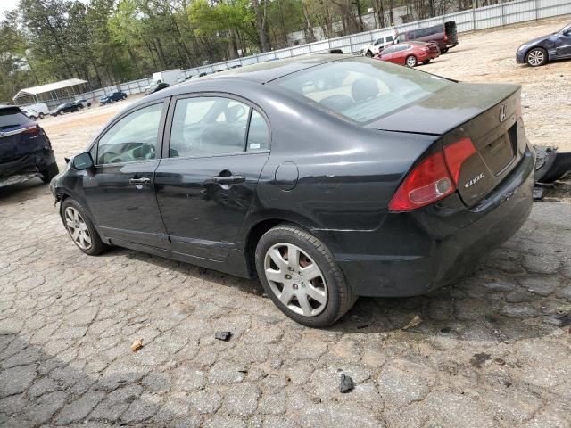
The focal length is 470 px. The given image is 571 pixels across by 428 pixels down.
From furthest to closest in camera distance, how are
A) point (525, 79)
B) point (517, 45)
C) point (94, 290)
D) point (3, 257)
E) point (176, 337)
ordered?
point (517, 45), point (525, 79), point (3, 257), point (94, 290), point (176, 337)

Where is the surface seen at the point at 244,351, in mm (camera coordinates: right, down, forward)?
(-261, 886, 3000)

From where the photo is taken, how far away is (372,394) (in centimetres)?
243

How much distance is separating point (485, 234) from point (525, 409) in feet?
3.06

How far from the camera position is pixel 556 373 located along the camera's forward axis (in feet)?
7.64

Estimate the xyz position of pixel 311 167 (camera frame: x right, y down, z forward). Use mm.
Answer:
(149, -265, 2641)

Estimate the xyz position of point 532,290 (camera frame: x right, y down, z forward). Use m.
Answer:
(1.61, 0.50, 3.04)

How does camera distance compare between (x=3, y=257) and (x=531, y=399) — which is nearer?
(x=531, y=399)

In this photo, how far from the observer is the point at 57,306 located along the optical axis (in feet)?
13.5

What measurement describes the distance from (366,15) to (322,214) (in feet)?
258

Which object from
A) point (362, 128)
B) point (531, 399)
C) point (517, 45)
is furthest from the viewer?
point (517, 45)

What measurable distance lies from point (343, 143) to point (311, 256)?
2.27 ft

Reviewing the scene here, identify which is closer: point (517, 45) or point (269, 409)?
point (269, 409)

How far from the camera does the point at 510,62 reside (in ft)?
52.3

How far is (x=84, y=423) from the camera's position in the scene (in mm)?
2623

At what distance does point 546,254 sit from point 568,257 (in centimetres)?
14

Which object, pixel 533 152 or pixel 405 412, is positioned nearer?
pixel 405 412

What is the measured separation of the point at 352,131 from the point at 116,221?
2.64m

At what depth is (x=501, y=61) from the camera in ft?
55.1

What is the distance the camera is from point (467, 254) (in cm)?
259

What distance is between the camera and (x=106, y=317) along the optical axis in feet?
12.3

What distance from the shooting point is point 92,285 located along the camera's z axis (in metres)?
4.39

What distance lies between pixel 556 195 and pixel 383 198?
3.01 metres
